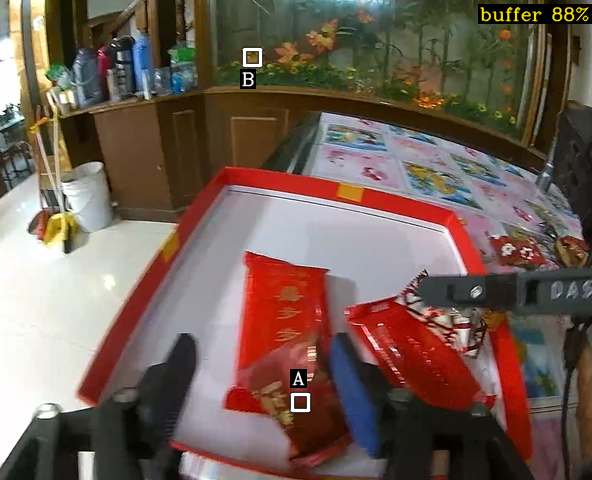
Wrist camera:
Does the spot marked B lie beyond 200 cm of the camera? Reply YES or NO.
NO
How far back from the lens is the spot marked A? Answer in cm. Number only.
12
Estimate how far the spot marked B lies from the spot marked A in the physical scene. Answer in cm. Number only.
148
